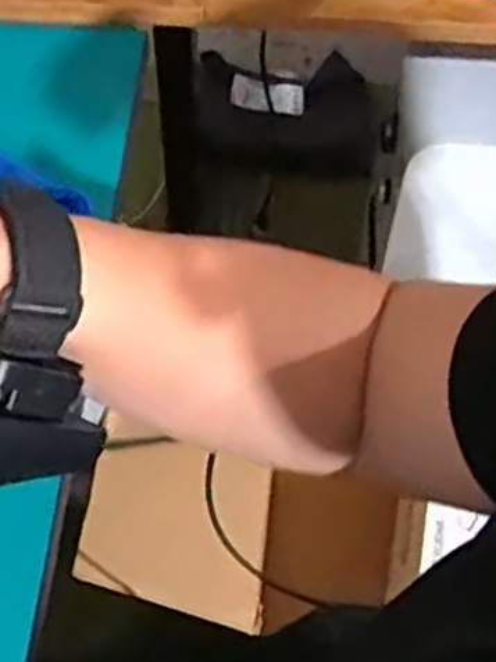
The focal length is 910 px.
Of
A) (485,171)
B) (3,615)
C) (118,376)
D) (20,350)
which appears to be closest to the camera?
(20,350)

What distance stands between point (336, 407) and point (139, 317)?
9.6cm

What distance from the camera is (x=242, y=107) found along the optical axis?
1538 millimetres

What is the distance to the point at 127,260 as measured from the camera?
12.66 inches

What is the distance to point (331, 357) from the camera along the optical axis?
0.36m

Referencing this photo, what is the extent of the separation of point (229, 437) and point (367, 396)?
59 millimetres

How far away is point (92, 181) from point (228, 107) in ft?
3.31

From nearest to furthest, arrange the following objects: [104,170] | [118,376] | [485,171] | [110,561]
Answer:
[118,376]
[104,170]
[110,561]
[485,171]

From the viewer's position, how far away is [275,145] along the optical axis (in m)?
1.59

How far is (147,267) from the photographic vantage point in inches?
12.78

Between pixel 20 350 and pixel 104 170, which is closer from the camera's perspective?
pixel 20 350

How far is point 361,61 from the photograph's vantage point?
1486 mm

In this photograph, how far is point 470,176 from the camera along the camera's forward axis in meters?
0.91

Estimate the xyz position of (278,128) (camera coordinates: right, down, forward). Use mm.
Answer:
(53, -352, 1566)

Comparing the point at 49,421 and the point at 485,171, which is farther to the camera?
the point at 485,171

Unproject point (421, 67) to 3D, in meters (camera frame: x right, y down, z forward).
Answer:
(0.183, -0.279, 0.947)

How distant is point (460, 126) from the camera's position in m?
1.01

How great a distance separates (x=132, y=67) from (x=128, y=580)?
451 millimetres

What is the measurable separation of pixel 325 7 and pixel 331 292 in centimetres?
41.9

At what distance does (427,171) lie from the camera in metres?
0.92

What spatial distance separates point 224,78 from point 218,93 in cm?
3.6

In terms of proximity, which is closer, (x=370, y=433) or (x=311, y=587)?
(x=370, y=433)

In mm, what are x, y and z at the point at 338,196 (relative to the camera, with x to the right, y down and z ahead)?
(165, -247, 1658)
